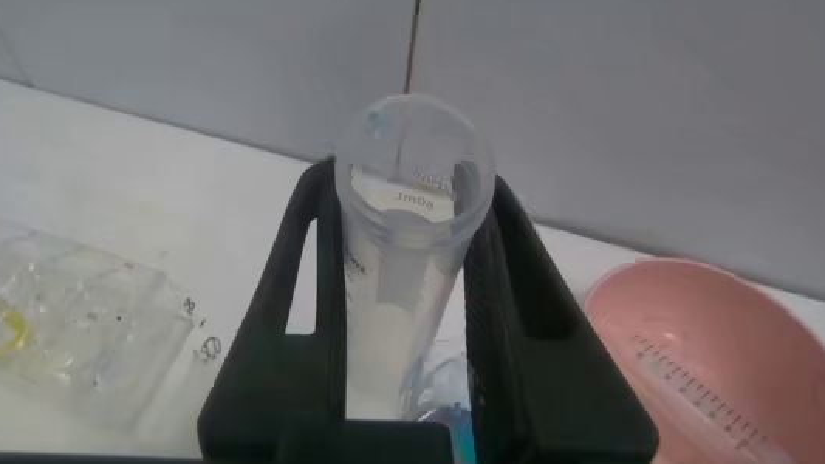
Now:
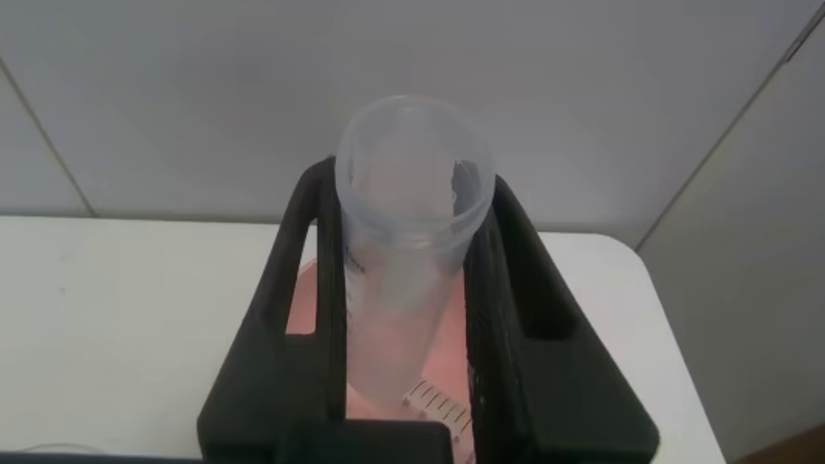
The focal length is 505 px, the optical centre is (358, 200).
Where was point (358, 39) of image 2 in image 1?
[704, 107]
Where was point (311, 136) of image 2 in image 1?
[617, 168]
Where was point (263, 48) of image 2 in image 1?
[622, 98]
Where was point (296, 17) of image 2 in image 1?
[663, 83]
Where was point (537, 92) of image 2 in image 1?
out of view
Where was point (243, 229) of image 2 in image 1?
hidden
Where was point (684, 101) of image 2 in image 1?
out of view
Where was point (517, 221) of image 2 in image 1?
on the gripper
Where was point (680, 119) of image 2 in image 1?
out of view
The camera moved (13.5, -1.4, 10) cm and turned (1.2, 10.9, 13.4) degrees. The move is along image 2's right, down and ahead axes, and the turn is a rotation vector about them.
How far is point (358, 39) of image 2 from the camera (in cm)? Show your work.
In image 1: (704, 107)
Lens distortion: small
Without the rotation = (704, 107) rotated by (-1.2, -10.9, -13.4) degrees = (552, 67)
Parallax in x = 552 - 358 = 194 px
Pixels from centre = 552 - 358 = 194 px
Depth = (focal length * move right - pixels from centre * move ahead) / parallax = (505 * 13.5 - 194 * 10) / 194 = (6817.5 - 1940) / 194 = 4877.5 / 194 = 25.1 cm
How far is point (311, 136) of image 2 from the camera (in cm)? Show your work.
In image 1: (617, 168)
Lens distortion: small
Without the rotation = (617, 168) rotated by (-1.2, -10.9, -13.4) degrees = (494, 136)
Parallax in x = 494 - 311 = 183 px
Pixels from centre = 494 - 358 = 136 px
Depth = (focal length * move right - pixels from centre * move ahead) / parallax = (505 * 13.5 - 136 * 10) / 183 = (6817.5 - 1360) / 183 = 5457.5 / 183 = 29.8 cm
